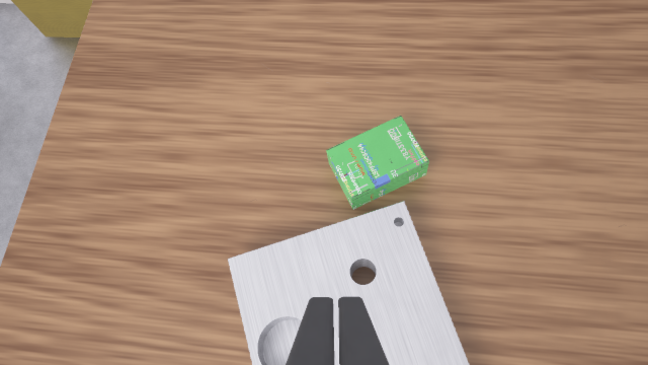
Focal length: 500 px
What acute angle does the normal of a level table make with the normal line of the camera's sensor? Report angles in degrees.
23

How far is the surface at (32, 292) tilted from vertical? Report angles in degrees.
90

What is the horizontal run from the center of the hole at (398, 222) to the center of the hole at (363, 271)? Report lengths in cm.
4.3

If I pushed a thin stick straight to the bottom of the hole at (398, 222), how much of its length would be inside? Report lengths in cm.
1.1

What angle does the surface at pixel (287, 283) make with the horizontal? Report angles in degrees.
0

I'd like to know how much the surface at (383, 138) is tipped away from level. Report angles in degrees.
0

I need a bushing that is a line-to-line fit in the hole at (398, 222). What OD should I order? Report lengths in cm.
0.7

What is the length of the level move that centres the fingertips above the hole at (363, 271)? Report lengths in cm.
6.3

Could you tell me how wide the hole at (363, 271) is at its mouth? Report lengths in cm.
1.8

